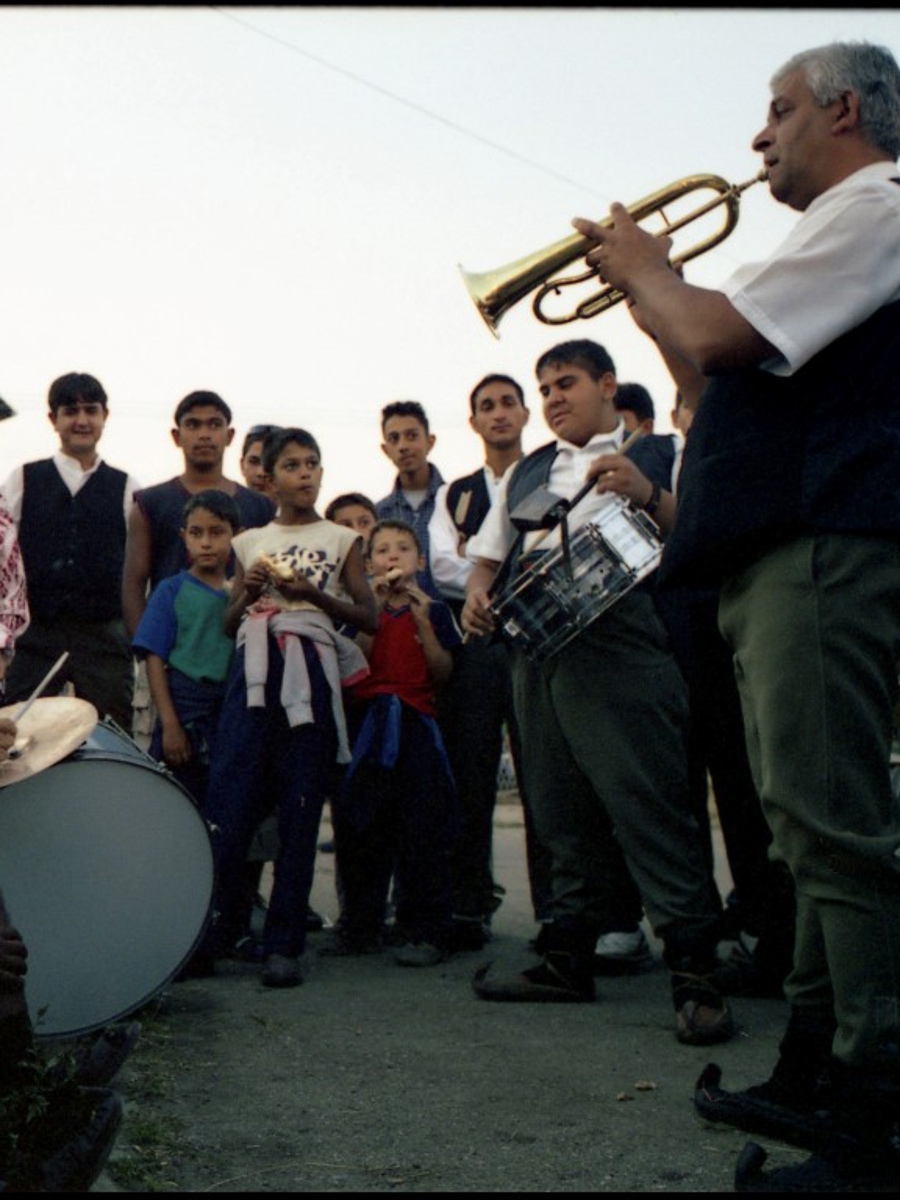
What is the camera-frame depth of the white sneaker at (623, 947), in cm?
477.7
